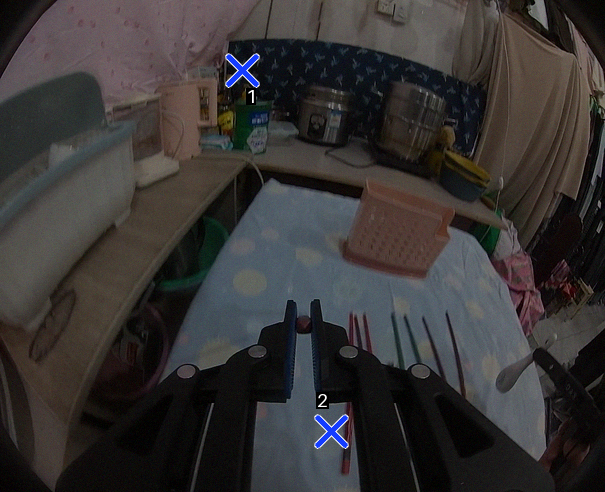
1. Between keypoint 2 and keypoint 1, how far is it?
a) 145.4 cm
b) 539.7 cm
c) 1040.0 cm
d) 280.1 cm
a) 145.4 cm
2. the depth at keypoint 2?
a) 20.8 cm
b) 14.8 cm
a) 20.8 cm
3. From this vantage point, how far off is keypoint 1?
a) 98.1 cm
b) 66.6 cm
a) 98.1 cm
